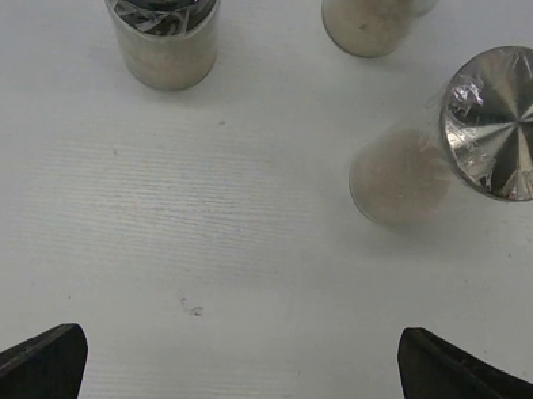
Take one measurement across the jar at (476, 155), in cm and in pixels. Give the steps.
True size ≈ 5.7 cm
Edge pixels: (430, 99), (512, 200)
Size in pixels = √((512 - 430)² + (200 - 99)²) = 130 px
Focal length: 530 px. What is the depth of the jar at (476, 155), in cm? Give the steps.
Distance = focal length × true size / size in pixels = 530 × 5.7 / 130 = 23.2 cm
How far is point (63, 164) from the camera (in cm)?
34.9
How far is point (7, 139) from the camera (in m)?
0.345
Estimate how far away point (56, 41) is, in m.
0.349
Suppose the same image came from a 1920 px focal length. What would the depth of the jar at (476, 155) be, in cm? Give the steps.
Distance = focal length × true size / size in pixels = 1920 × 5.7 / 130 = 84.2 cm
